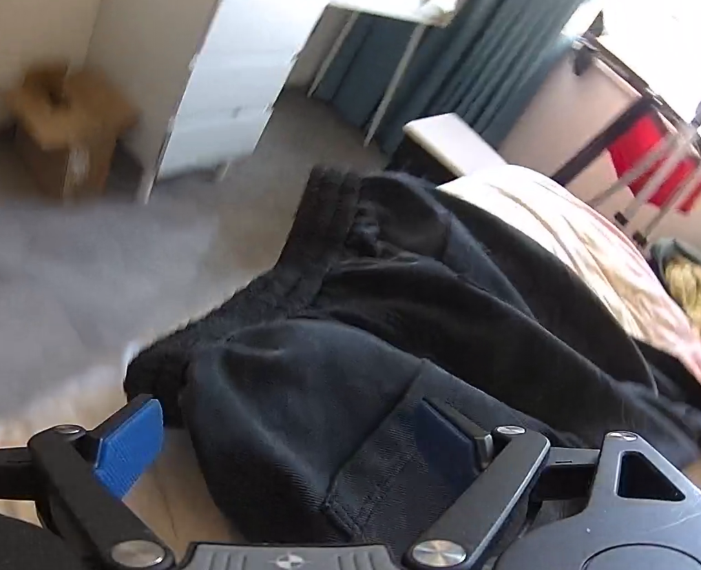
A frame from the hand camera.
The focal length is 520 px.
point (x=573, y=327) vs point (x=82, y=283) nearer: point (x=573, y=327)
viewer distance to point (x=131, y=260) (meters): 1.13
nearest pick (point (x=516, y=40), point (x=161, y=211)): point (x=161, y=211)
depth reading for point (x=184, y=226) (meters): 1.29
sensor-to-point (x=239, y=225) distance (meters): 1.41
